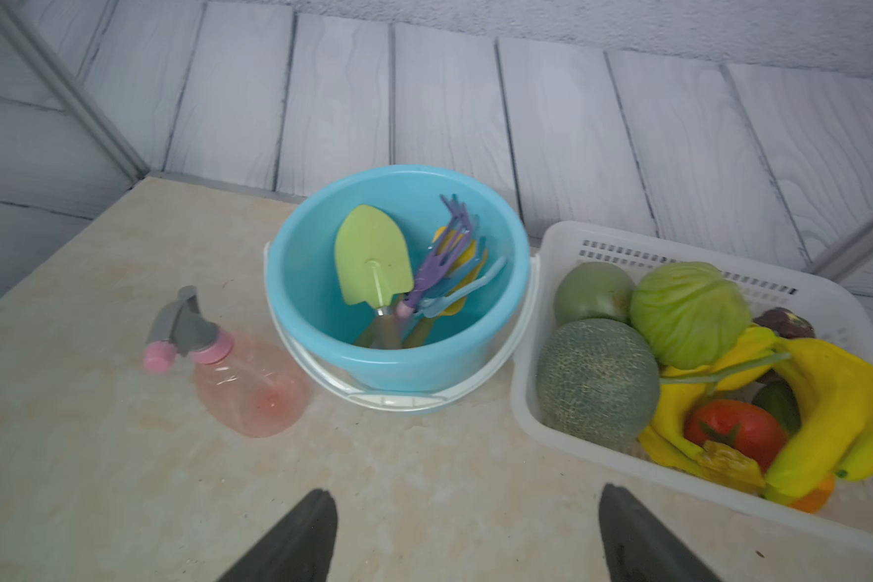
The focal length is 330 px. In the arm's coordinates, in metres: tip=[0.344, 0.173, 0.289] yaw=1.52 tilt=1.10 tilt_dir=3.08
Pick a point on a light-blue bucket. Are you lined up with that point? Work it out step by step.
Light-blue bucket: at (295, 306)
Going straight down, the gripper lands at: (466, 544)
Gap right in the image ≈ -0.129 m
Gap up in the image ≈ 0.130 m
Image right, in the arm's axes = (cos(yaw), sin(yaw)) = (cos(1.52), sin(1.52)) = (0.051, 0.999)
Image up, in the arm's axes = (-sin(yaw), cos(yaw)) = (-0.999, 0.051)
Move = gap right × image right + gap up × image up = -0.129 × (0.051, 0.999) + 0.130 × (-0.999, 0.051) = (-0.136, -0.122) m
New position = tip + move = (0.344, 0.173) + (-0.136, -0.122) = (0.208, 0.051) m
Distance to move = √((-0.136)² + (-0.122)²) = 0.183 m
Lined up (within 0.02 m)? 0.183 ≥ 0.02, so no
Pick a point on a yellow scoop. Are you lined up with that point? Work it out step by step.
Yellow scoop: at (466, 254)
Going straight down, the gripper lands at: (466, 544)
Gap right in the image ≈ -0.002 m
Gap up in the image ≈ 0.214 m
Image right, in the arm's axes = (cos(yaw), sin(yaw)) = (cos(1.52), sin(1.52)) = (0.051, 0.999)
Image up, in the arm's axes = (-sin(yaw), cos(yaw)) = (-0.999, 0.051)
Move = gap right × image right + gap up × image up = -0.002 × (0.051, 0.999) + 0.214 × (-0.999, 0.051) = (-0.214, 0.009) m
New position = tip + move = (0.344, 0.173) + (-0.214, 0.009) = (0.130, 0.182) m
Distance to move = √((-0.214)² + 0.009²) = 0.214 m
Lined up (within 0.02 m)? 0.214 ≥ 0.02, so no
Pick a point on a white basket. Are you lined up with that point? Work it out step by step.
White basket: at (565, 234)
Going straight down, the gripper lands at: (466, 544)
Gap right in the image ≈ 0.120 m
Gap up in the image ≈ 0.293 m
Image right, in the arm's axes = (cos(yaw), sin(yaw)) = (cos(1.52), sin(1.52)) = (0.051, 0.999)
Image up, in the arm's axes = (-sin(yaw), cos(yaw)) = (-0.999, 0.051)
Move = gap right × image right + gap up × image up = 0.120 × (0.051, 0.999) + 0.293 × (-0.999, 0.051) = (-0.287, 0.135) m
New position = tip + move = (0.344, 0.173) + (-0.287, 0.135) = (0.057, 0.308) m
Distance to move = √((-0.287)² + 0.135²) = 0.317 m
Lined up (within 0.02 m)? 0.317 ≥ 0.02, so no
